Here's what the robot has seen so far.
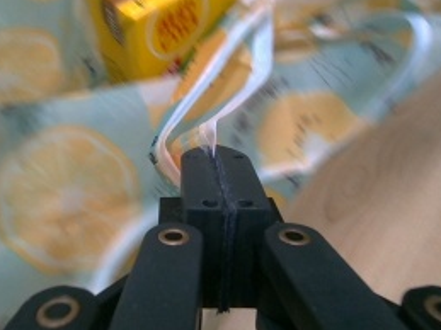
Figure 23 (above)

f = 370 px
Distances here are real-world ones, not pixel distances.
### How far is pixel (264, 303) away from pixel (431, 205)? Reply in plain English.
Close to 183 mm.

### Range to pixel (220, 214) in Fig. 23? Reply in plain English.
Looks like 79 mm.

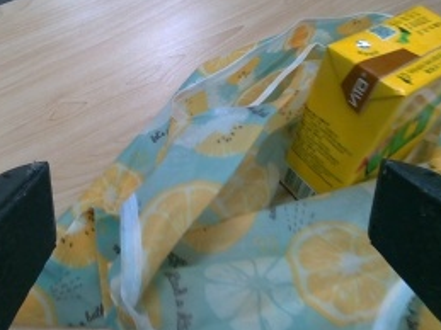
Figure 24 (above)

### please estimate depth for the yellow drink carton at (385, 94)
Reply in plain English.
156 mm.

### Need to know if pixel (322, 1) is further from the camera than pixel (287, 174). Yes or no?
yes

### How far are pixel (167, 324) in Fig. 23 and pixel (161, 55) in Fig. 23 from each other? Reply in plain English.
Just about 136 mm.

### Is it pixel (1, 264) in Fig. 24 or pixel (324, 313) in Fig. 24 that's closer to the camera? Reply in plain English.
The closer one is pixel (1, 264) in Fig. 24.

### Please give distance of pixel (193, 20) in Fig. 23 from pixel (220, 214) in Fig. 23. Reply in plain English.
It comes to 115 mm.

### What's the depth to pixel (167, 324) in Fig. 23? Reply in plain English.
Roughly 50 mm from the viewpoint.

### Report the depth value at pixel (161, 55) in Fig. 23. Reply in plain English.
Maybe 164 mm.

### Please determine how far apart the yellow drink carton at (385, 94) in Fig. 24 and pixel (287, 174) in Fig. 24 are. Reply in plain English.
Around 77 mm, point to point.

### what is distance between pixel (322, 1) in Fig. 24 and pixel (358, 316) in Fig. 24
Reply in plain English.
Around 336 mm.

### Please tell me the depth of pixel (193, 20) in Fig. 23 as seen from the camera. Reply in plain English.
The camera is 165 mm from pixel (193, 20) in Fig. 23.

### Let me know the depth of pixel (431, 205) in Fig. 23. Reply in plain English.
224 mm, roughly.

